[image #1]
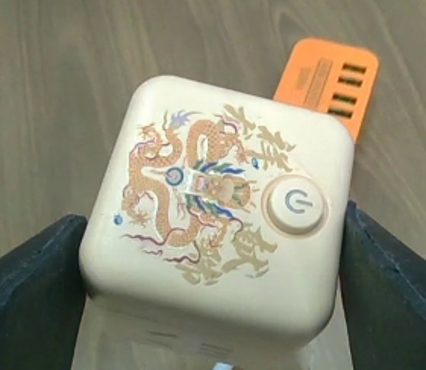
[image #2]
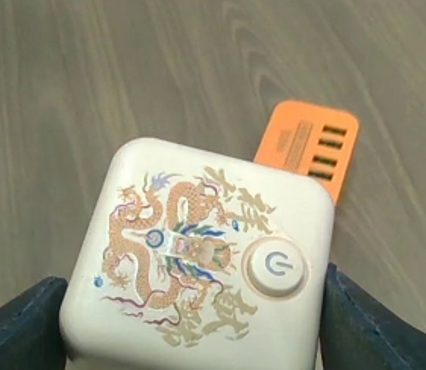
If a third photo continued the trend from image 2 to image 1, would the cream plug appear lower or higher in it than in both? higher
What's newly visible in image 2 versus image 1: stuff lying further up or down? up
